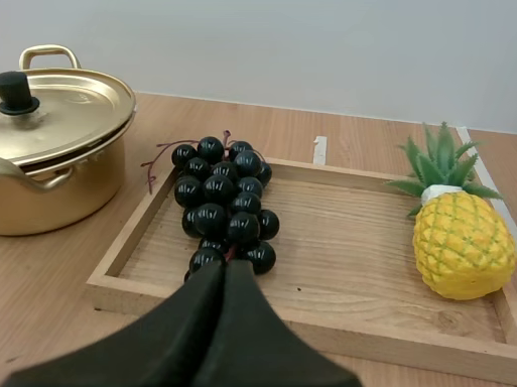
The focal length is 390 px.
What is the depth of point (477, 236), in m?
0.223
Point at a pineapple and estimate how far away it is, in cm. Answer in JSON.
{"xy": [463, 242], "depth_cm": 22.4}
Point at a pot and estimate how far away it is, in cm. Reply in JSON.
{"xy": [34, 153], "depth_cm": 25.1}
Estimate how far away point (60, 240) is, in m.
0.292
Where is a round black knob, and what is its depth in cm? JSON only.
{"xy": [12, 86], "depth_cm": 28.1}
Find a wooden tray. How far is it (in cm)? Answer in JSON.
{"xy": [344, 284], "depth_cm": 26.0}
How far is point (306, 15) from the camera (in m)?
0.418
